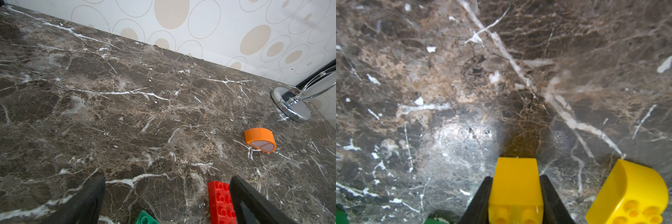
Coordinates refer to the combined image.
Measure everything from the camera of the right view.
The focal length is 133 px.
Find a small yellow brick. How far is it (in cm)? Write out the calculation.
Location: (515, 190)
Edges: (489, 191), (541, 191)
Apparent size = 541 - 489 = 52 px
Real size: about 3.1 cm
Distance = focal length * real size / apparent size = 133 * 3.1 / 52 = 7.9 cm
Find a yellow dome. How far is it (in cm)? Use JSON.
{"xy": [628, 194], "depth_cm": 9.4}
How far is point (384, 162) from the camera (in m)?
0.120
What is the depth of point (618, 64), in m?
0.088
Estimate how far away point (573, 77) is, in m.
0.091
